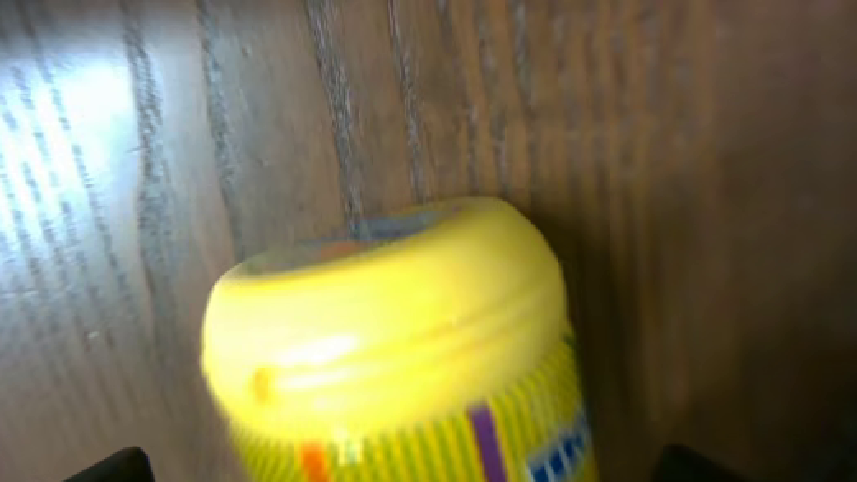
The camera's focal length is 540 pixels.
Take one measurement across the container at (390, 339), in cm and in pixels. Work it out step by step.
True size ≈ 5.0 cm
Edges: (235, 447), (578, 387)
Apparent size = √((578 - 235)² + (447 - 387)²) = 348 px
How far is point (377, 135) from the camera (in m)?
0.109
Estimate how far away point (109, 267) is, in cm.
11.8
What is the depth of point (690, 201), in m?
0.112
